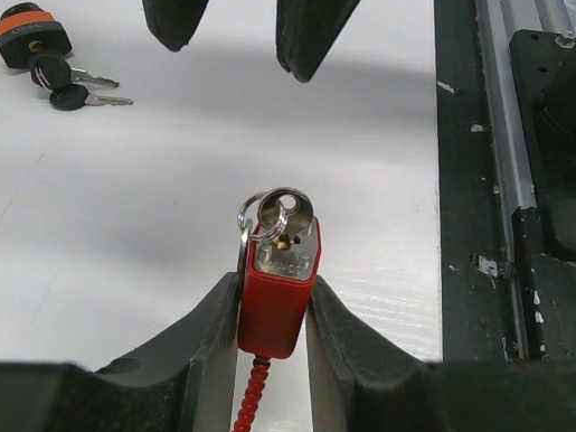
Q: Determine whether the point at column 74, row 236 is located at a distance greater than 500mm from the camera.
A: nope
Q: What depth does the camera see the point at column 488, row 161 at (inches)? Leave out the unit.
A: 11.4
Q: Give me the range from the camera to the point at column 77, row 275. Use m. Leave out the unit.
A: 0.215
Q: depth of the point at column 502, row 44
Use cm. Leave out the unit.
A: 34.0
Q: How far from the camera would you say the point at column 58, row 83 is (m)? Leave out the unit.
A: 0.282
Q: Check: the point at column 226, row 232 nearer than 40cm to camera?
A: yep
